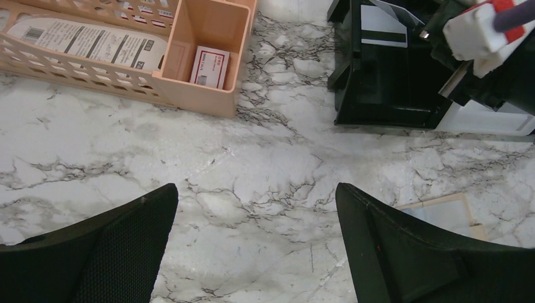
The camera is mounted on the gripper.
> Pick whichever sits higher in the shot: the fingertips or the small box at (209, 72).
In the shot, the small box at (209, 72) appears higher than the fingertips.
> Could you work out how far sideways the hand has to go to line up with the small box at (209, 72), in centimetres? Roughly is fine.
In the left-right direction, the small box at (209, 72) is displaced from the claw by 6 centimetres to the left.
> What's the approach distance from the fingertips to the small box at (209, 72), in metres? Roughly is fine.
Only counting the approach direction, the small box at (209, 72) is forward of the fingertip plane by 0.19 metres.
